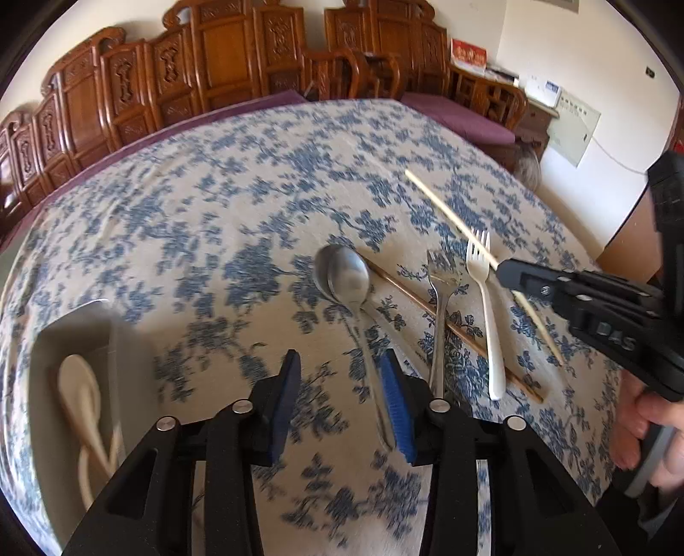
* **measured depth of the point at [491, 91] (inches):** 32.8
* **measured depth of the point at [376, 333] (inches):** 7.2
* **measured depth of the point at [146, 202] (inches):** 10.6
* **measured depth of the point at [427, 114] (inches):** 28.4
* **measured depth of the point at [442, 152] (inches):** 14.3
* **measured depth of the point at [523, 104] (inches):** 27.9
